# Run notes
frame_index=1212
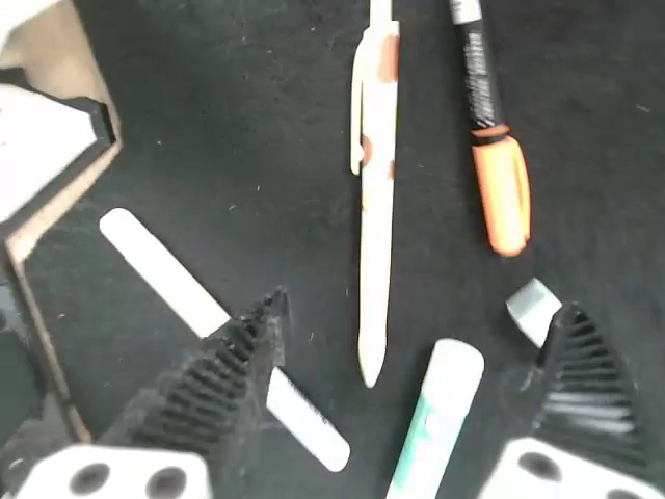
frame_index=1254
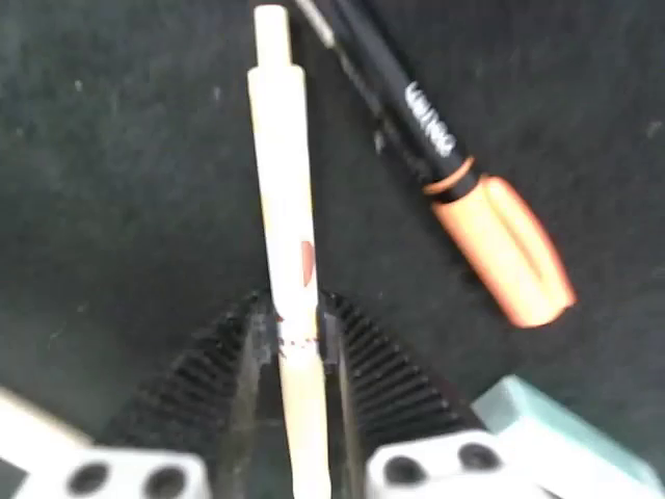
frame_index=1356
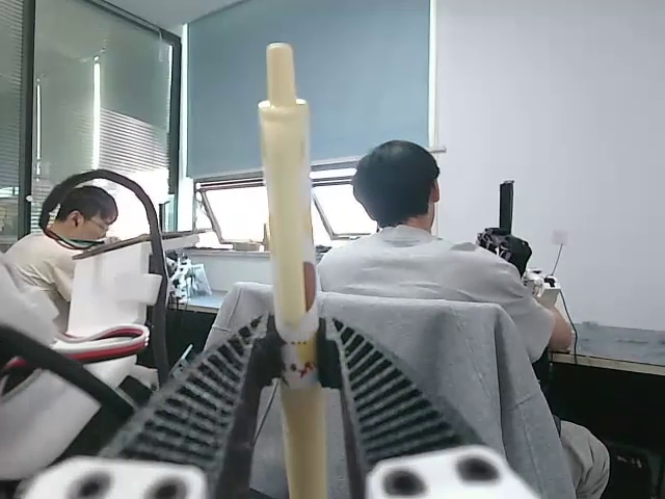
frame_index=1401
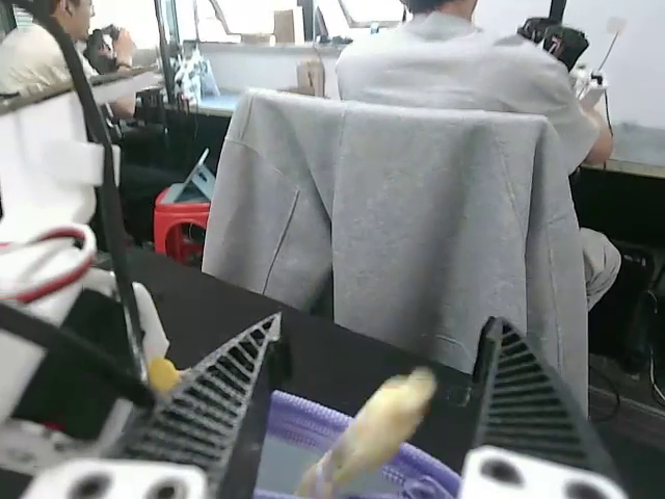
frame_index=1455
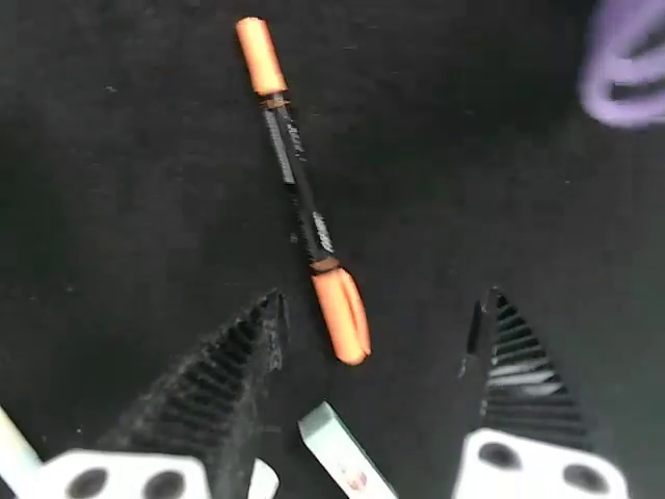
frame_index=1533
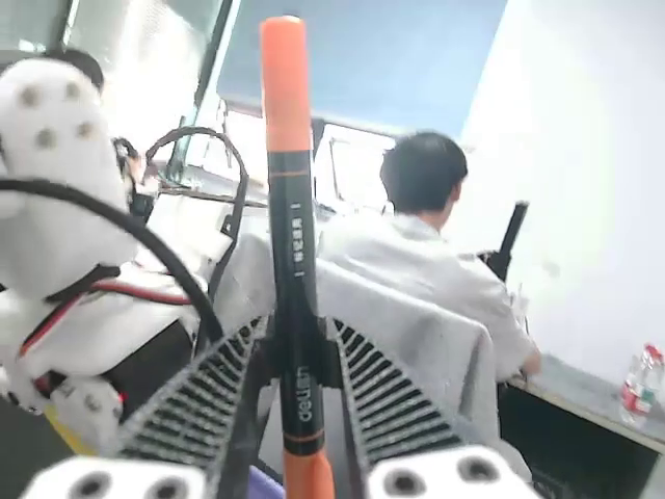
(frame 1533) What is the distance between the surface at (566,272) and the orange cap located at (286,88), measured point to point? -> 71.1 in.
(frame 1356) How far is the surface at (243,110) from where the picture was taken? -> 102.6 in.
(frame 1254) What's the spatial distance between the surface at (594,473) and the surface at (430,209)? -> 3.6 in.
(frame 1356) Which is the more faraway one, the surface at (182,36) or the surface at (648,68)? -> The surface at (182,36).
